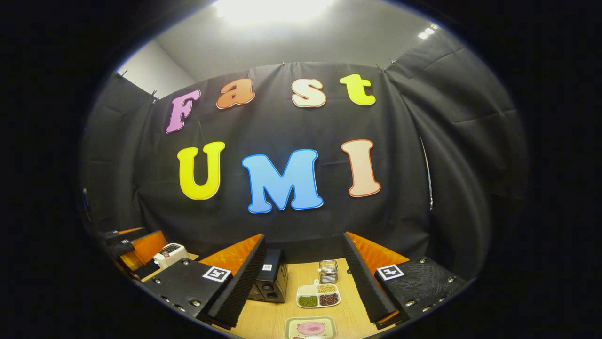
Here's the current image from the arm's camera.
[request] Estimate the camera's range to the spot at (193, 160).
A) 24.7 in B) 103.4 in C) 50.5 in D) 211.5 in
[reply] A
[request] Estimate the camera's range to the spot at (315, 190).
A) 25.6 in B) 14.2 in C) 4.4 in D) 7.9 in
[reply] A
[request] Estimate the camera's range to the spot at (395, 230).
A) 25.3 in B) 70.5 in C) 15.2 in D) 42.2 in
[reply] A
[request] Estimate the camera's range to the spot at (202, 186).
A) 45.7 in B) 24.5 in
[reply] B
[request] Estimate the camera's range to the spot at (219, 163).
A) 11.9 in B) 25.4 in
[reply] B
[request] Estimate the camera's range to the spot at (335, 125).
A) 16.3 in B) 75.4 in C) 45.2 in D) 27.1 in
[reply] D
